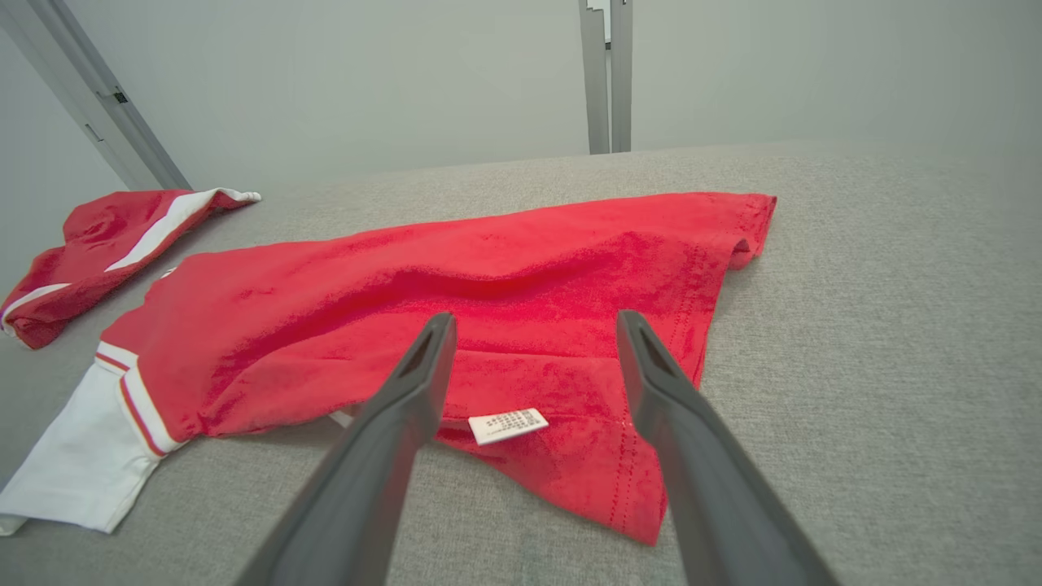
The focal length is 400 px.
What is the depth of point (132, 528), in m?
0.206
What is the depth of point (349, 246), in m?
0.299
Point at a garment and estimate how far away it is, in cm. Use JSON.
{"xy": [265, 338], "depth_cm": 24.2}
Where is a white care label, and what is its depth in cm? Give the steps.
Pixel: (493, 428)
Edge pixels: (473, 431), (546, 421)
Apparent size = sqrt((546 - 473)^2 + (431 - 421)^2) = 74 px
Real size: about 2.8 cm
Distance from the camera = focal length * real size / apparent size = 400 * 2.8 / 74 = 15.1 cm
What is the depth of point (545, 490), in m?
0.168
